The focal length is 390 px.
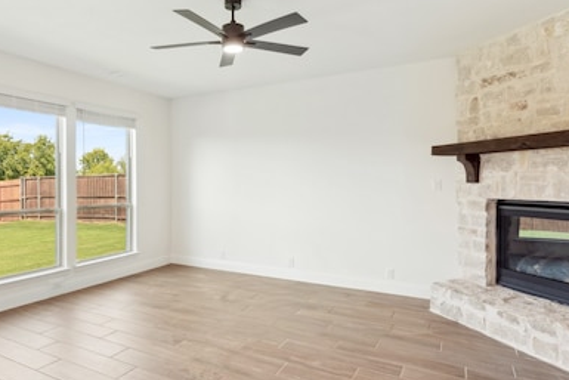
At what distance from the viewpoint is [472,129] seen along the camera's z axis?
4.52 metres

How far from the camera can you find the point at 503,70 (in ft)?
13.6

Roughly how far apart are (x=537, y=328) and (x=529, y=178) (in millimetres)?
1349

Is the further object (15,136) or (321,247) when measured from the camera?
(321,247)

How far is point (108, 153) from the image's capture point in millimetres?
5463

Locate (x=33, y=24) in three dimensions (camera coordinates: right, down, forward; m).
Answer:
(-2.29, -1.50, 3.20)

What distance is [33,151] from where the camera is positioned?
14.6 ft

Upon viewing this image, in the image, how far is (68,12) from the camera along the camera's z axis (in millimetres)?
3019

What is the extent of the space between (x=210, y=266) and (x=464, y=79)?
14.1 feet

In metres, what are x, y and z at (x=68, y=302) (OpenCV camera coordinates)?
(-2.53, 1.31, 4.23)

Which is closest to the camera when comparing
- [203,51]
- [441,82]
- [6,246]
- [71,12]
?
[71,12]

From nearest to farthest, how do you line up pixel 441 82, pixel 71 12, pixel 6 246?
pixel 71 12, pixel 441 82, pixel 6 246

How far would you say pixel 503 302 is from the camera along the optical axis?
153 inches

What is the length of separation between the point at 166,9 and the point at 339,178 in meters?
3.10

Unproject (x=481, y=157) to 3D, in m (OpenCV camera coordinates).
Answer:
(2.00, -0.35, 4.40)

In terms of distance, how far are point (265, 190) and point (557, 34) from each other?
11.9ft

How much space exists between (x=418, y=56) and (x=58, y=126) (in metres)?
4.44

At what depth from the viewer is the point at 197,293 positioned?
4.77 meters

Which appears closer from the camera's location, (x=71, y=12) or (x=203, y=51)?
(x=71, y=12)

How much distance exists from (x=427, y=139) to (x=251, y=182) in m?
2.44

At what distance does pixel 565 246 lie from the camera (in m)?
3.89

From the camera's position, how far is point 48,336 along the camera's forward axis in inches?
129

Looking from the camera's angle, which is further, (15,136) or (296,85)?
(296,85)
